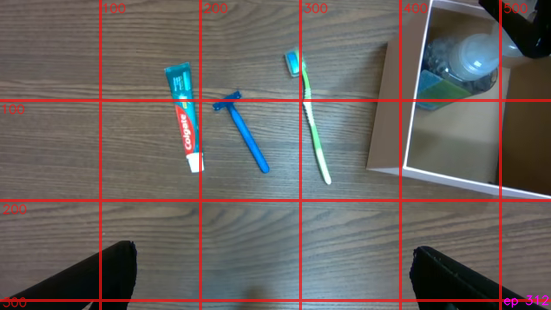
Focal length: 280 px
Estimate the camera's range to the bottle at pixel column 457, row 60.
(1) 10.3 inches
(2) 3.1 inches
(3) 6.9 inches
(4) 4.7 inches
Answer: (1)
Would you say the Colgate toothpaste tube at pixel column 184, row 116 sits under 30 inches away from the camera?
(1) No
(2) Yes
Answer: (2)
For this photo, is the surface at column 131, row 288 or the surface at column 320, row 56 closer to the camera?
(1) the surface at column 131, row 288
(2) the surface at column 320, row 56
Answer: (1)
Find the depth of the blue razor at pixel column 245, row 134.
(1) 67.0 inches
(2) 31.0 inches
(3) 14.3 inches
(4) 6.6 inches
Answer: (3)
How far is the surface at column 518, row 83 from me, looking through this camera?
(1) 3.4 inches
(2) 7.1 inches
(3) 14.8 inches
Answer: (3)
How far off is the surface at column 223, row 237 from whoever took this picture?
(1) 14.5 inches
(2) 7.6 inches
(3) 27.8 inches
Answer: (1)
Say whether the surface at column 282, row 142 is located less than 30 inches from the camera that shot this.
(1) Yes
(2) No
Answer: (1)
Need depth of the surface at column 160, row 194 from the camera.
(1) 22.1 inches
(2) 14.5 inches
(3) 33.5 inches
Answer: (2)
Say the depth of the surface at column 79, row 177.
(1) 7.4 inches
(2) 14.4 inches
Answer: (2)
